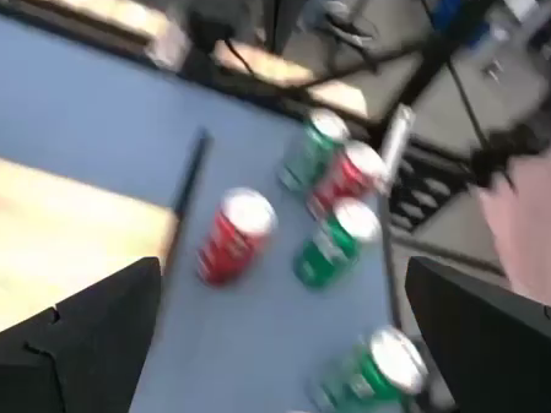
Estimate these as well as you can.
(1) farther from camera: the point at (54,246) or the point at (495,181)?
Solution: point at (495,181)
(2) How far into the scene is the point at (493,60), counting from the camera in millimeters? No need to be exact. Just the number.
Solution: 3884
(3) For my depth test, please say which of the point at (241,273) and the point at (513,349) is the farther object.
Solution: point at (241,273)
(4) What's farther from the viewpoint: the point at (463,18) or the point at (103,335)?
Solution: point at (463,18)
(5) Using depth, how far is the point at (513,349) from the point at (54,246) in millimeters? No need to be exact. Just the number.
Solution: 414
